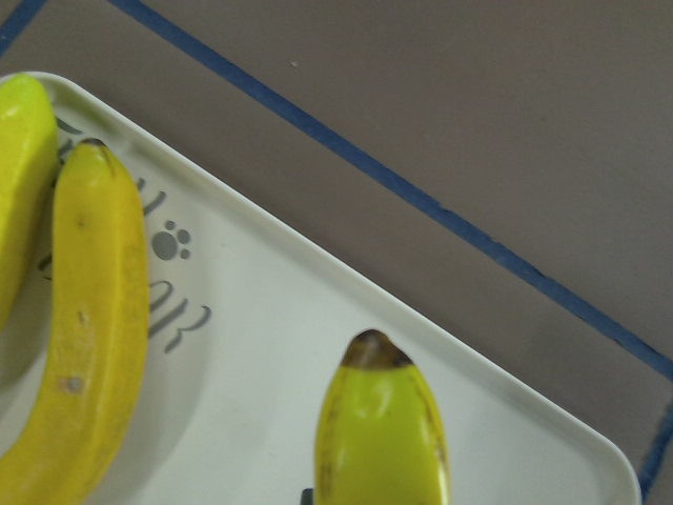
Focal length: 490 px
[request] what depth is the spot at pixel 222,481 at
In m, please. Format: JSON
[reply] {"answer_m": 0.224}
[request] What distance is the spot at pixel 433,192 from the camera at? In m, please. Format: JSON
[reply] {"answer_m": 0.252}
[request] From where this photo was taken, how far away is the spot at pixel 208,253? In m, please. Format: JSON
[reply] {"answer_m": 0.236}
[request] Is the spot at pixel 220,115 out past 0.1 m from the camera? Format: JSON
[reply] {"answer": true}
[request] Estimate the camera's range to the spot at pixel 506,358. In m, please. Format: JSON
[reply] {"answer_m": 0.245}
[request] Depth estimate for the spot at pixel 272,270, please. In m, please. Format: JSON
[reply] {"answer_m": 0.238}
